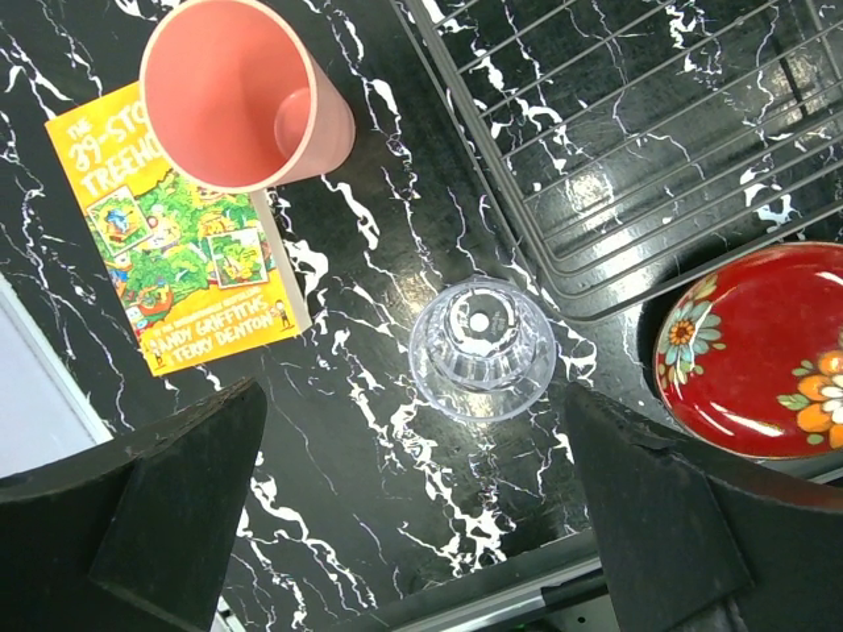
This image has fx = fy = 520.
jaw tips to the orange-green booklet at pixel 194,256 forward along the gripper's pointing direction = 7.6 inches
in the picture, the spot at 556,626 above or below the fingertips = Below
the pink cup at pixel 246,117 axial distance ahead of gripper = 9.0 inches
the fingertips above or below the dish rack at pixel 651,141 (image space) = Below
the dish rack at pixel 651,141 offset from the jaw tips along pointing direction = 9.0 inches
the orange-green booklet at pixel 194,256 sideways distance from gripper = Left: 6.5 inches
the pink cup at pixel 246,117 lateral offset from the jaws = Left: 4.5 inches
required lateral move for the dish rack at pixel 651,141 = Right
